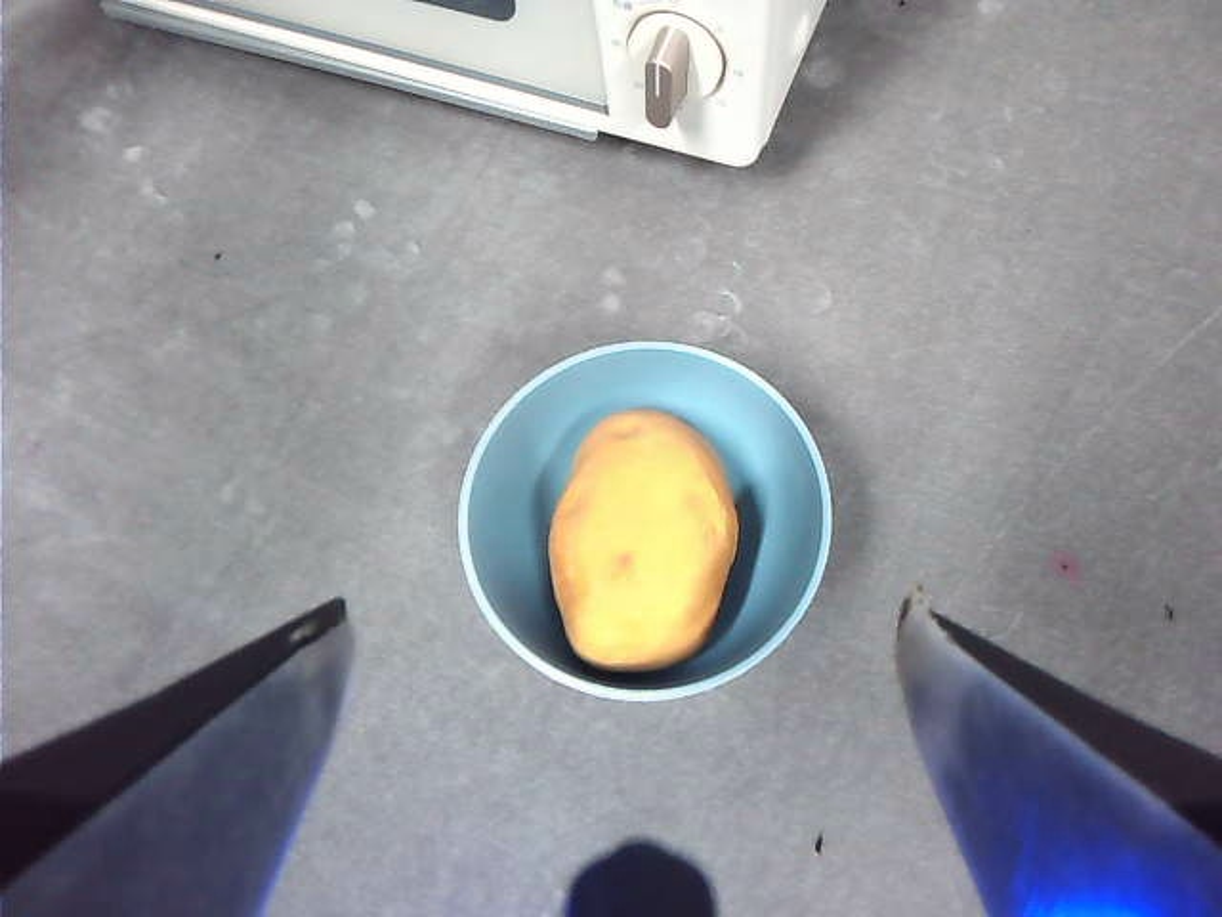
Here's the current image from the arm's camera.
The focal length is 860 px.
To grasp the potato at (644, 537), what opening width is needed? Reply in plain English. Probably around 6.1 cm.
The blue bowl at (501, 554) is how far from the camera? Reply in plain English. Approximately 29.5 cm.
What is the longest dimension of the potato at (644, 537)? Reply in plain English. 8.8 cm, roughly.
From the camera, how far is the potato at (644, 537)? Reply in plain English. It's about 27.3 cm away.
